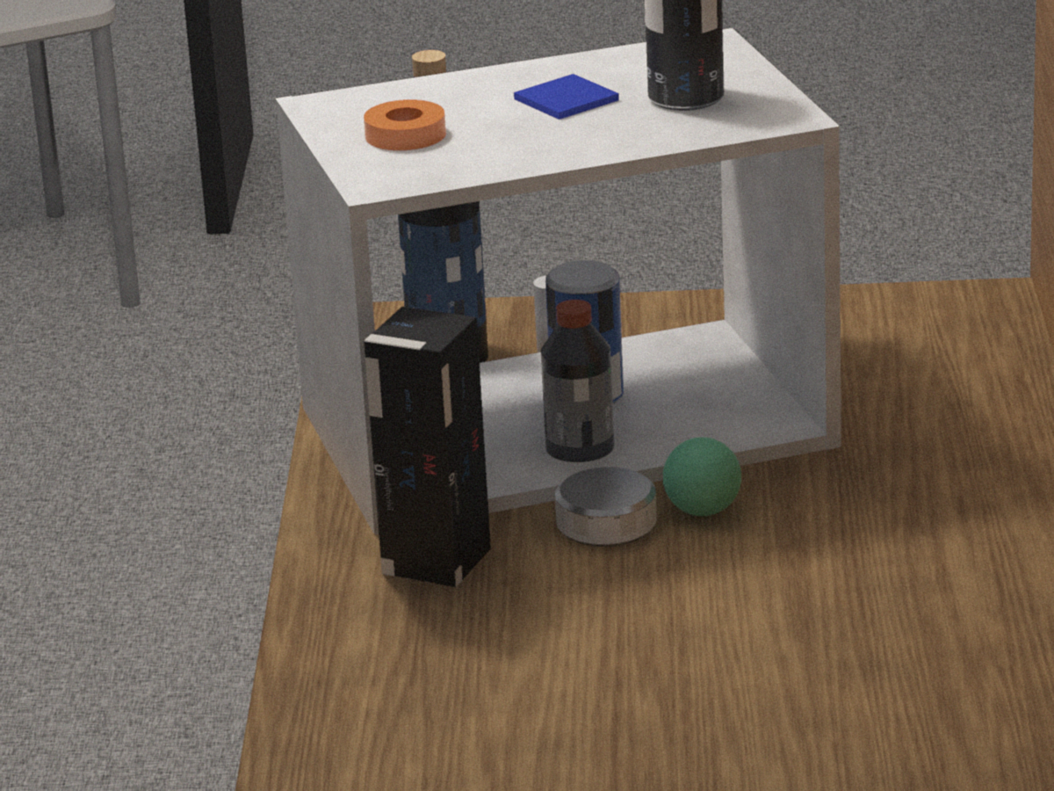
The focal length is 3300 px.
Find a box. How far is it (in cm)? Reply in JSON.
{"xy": [428, 445], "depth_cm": 265.8}
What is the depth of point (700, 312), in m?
3.164
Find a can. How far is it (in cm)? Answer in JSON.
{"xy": [605, 506], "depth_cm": 274.9}
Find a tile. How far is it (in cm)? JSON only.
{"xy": [566, 96], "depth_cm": 284.0}
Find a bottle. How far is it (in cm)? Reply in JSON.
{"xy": [577, 388], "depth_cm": 283.6}
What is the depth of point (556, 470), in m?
2.857
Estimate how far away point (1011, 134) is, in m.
5.242
